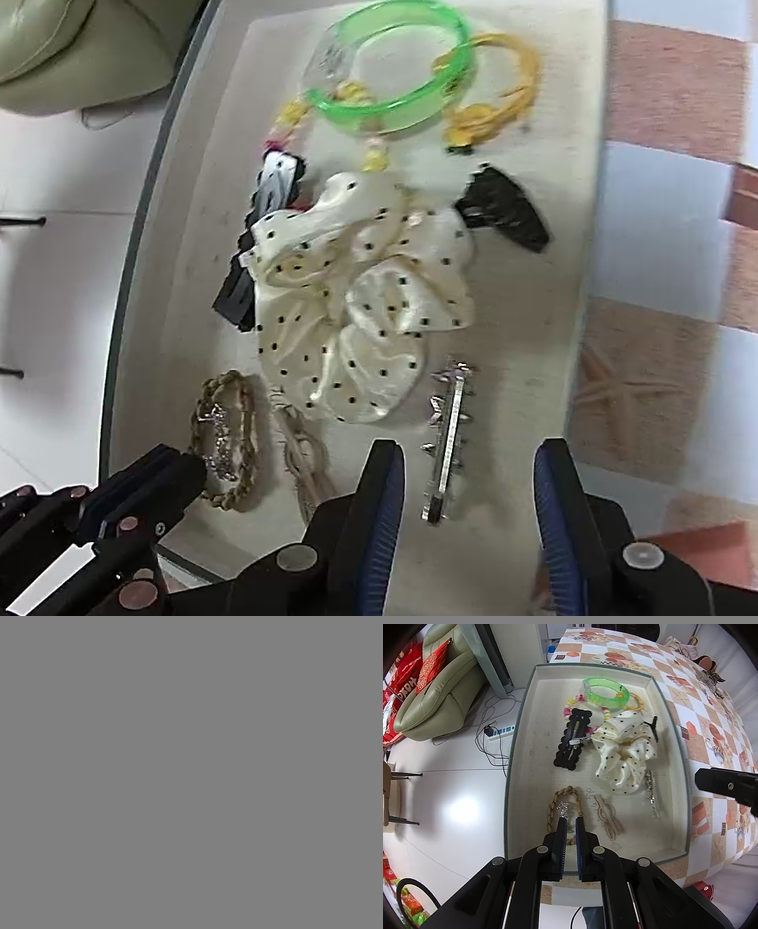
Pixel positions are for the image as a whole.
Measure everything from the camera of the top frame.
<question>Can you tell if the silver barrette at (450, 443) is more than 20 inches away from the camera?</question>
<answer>no</answer>
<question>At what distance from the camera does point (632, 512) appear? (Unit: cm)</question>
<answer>17</answer>
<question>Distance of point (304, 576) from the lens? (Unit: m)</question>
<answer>0.08</answer>
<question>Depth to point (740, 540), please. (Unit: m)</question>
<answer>0.15</answer>
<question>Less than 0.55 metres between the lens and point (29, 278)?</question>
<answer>no</answer>
